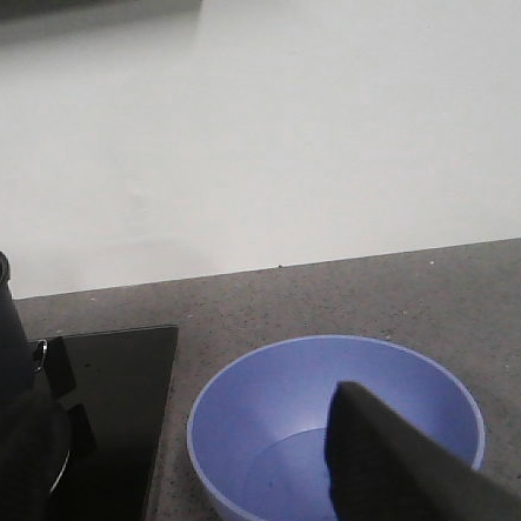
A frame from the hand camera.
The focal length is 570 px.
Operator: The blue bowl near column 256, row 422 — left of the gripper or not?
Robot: No
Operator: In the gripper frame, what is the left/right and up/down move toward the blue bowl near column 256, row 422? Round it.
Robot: Right by 4 cm; down by 15 cm
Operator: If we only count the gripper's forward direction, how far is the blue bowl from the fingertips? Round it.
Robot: 21 cm
